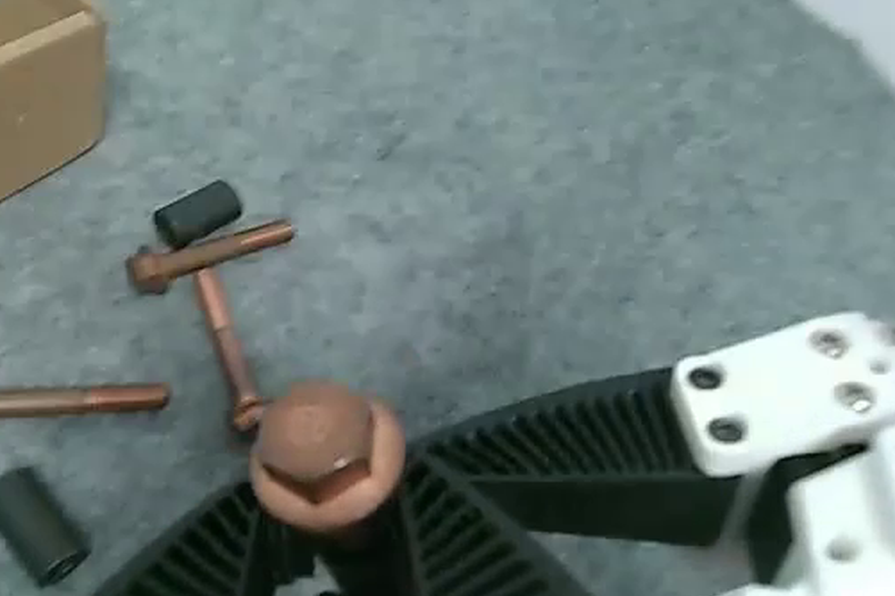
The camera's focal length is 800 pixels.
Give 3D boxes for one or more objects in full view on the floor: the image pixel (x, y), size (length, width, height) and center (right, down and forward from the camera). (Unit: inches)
- black rubber cylinder: [215, 206], [1.4, 0.7, 0.6], [-4.1, -1.3, 13.0] in

